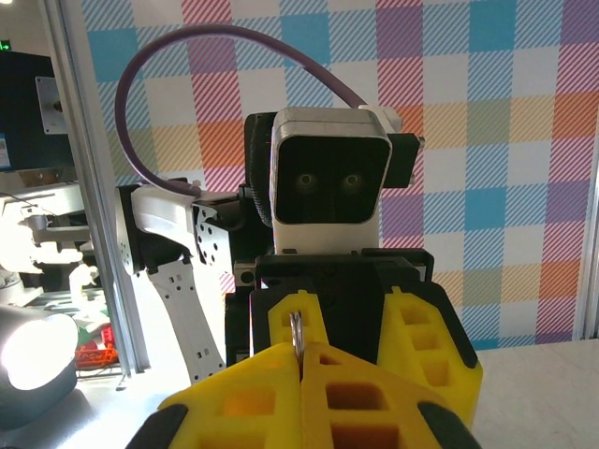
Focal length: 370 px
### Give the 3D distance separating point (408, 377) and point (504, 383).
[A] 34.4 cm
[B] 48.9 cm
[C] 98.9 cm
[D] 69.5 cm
D

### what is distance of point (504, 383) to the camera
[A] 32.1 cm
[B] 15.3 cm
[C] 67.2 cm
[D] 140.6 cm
C

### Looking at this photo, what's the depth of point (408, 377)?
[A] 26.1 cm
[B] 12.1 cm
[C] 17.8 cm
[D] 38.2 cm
B

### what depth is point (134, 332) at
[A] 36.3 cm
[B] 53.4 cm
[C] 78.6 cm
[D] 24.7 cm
C

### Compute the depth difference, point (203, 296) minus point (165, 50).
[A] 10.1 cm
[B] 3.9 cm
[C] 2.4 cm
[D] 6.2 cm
A

